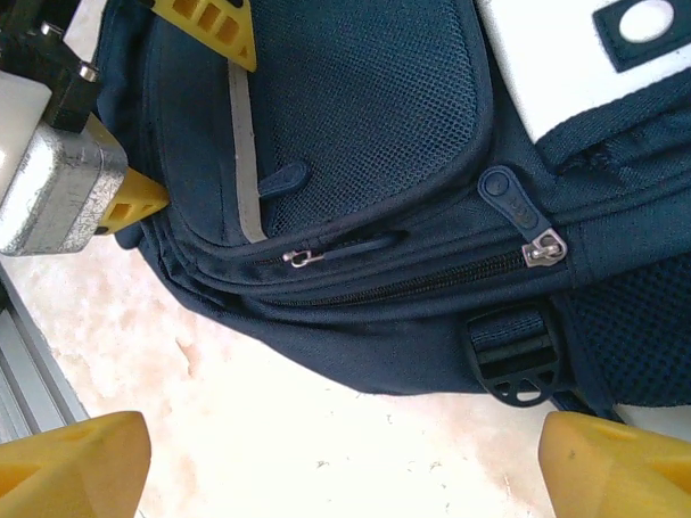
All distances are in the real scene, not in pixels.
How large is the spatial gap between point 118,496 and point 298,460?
158mm

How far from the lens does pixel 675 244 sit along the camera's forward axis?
5.45 inches

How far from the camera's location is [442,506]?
19.4 cm

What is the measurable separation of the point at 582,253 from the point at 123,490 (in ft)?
0.476

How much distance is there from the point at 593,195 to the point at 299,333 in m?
0.124

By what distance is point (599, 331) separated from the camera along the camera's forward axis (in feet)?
0.494

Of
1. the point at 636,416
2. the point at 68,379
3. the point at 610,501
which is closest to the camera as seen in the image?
the point at 610,501

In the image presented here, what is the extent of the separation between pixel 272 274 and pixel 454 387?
88 millimetres

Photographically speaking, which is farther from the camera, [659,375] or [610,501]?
[659,375]

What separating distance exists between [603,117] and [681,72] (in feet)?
0.076

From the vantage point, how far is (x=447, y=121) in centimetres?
15.4

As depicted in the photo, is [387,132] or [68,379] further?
[68,379]

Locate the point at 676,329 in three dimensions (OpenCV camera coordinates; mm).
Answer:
(105, 22, 141)

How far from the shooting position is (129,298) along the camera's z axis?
0.306 meters

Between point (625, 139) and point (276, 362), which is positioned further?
point (276, 362)

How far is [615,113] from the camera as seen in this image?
0.138 m

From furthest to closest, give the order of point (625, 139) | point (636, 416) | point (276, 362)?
point (276, 362), point (636, 416), point (625, 139)

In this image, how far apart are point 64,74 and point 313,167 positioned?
0.301 ft

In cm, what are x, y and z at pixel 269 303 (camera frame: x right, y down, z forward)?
(-3.4, 2.0, 20.1)

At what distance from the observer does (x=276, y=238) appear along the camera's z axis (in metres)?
0.189

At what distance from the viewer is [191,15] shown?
6.97 inches

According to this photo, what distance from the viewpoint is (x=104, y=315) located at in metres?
0.312

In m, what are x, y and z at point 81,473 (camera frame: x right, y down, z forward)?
(-0.042, 0.034, 0.070)
